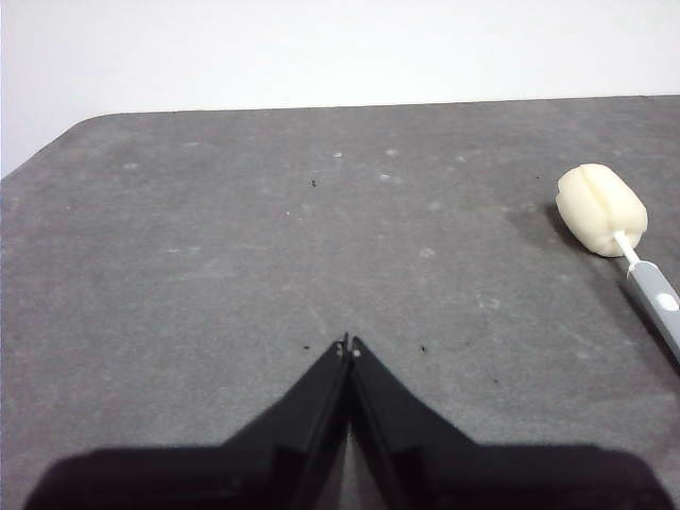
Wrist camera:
Going straight from the surface at (33, 117) to the surface at (296, 285) covers sixty centimetres.
Seen from the camera, of the surface at (663, 459) and the surface at (534, 65) the further one is the surface at (534, 65).
From where the picture was taken, the surface at (38, 477) is about twenty-three centimetres away.
The estimated depth of the surface at (148, 312) from the camera is thirty-three centimetres.
